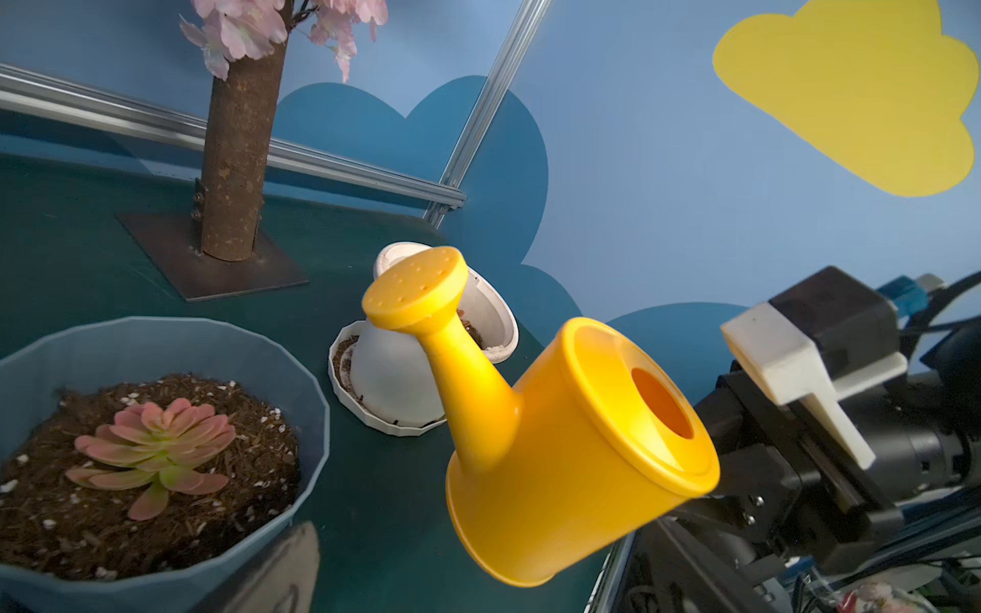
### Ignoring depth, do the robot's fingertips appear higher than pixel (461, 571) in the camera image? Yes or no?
Yes

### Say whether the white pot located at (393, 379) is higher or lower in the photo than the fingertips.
Higher

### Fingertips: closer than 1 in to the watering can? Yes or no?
No

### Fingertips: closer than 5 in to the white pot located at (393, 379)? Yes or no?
No

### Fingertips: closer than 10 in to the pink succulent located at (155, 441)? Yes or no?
Yes

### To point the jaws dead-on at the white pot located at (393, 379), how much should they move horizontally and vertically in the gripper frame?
Left: 3.5 in / down: 4.1 in

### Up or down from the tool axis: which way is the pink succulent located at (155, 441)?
Down

